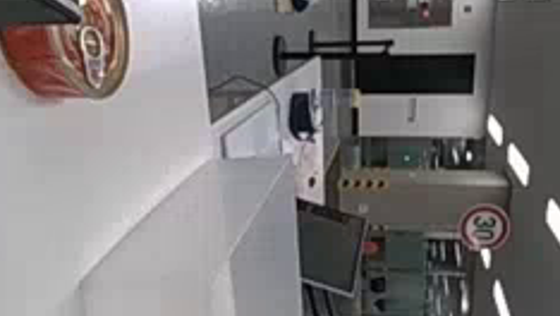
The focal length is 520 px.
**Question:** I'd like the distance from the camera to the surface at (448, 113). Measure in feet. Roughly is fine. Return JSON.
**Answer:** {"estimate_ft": 27}

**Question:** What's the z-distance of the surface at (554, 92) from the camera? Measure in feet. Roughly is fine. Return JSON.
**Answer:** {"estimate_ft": 18}

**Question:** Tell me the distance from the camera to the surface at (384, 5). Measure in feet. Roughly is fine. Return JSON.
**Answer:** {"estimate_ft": 26}

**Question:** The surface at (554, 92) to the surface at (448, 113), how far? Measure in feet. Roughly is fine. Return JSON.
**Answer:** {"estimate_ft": 10}

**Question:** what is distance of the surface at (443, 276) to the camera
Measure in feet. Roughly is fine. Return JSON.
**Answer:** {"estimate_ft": 27}

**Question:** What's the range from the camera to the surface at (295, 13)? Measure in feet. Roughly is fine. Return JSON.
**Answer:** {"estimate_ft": 17}

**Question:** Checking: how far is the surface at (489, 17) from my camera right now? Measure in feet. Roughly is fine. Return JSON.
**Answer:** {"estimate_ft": 26}

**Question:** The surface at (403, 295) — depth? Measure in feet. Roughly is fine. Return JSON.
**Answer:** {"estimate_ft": 27}

